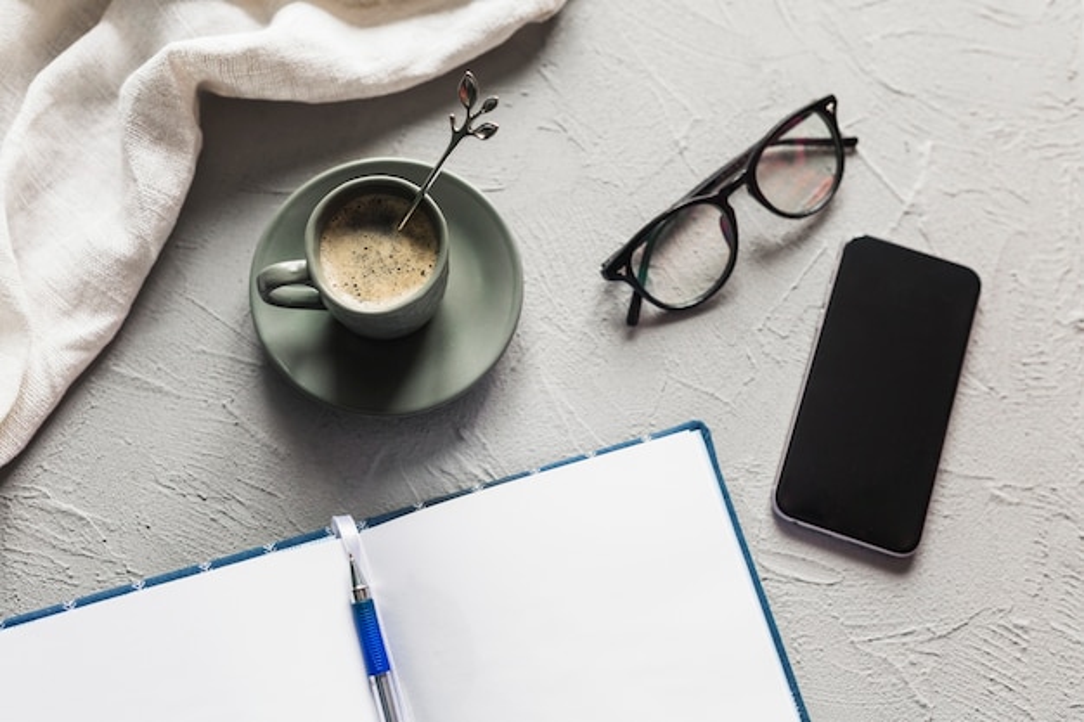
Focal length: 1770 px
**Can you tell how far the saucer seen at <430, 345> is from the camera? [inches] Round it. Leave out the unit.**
32

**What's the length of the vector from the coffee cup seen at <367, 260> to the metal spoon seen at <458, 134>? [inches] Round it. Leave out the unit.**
3

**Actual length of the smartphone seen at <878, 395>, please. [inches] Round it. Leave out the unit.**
6

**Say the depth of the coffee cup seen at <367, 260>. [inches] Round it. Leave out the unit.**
31

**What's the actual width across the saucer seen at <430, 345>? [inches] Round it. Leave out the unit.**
5

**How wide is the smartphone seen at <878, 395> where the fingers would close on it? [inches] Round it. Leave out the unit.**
3

